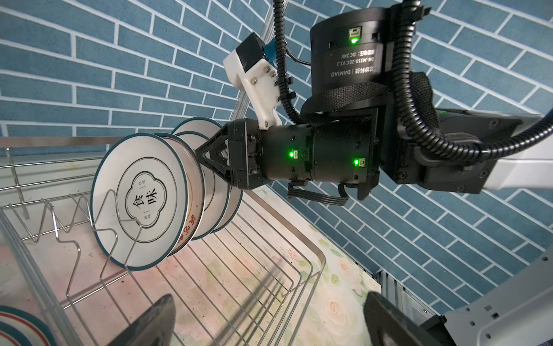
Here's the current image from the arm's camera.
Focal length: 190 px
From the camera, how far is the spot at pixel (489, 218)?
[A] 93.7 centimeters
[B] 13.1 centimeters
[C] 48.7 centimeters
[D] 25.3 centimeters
C
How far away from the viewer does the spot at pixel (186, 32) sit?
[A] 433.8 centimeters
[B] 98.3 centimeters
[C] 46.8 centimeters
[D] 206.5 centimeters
C
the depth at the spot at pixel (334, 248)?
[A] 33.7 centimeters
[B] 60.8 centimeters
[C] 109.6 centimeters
B
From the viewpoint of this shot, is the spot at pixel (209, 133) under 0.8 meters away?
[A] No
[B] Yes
B
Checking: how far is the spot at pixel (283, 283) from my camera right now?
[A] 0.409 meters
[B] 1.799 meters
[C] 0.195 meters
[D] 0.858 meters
A
